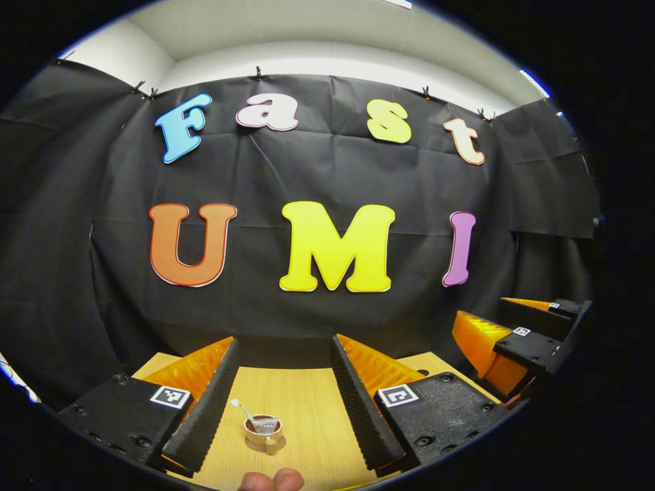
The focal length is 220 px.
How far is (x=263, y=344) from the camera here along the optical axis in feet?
2.034

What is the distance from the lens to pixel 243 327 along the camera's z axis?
1.986 feet

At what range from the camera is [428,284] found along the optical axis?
28.25 inches

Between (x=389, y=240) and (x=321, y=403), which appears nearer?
(x=321, y=403)

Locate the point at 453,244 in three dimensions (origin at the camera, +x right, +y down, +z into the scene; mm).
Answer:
(484, -8, 735)

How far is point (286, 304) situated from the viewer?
63.8 centimetres

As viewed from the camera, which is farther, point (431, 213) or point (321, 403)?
point (431, 213)

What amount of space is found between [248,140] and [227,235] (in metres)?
0.392

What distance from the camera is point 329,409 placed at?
1.514ft

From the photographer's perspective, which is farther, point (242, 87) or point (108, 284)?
point (242, 87)

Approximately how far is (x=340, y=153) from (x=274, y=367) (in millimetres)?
876

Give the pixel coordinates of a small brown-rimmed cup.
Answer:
(263, 428)

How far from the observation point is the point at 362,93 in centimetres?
73.2

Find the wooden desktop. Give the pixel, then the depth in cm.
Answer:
[311, 415], 42.7 cm

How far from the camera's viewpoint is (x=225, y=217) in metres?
0.626

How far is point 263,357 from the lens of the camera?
0.626 meters

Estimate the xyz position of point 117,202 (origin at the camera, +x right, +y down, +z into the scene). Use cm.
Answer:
(-72.0, -18.6, 48.1)

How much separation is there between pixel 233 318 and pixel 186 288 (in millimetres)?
189

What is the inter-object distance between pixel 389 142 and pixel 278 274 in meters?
0.676
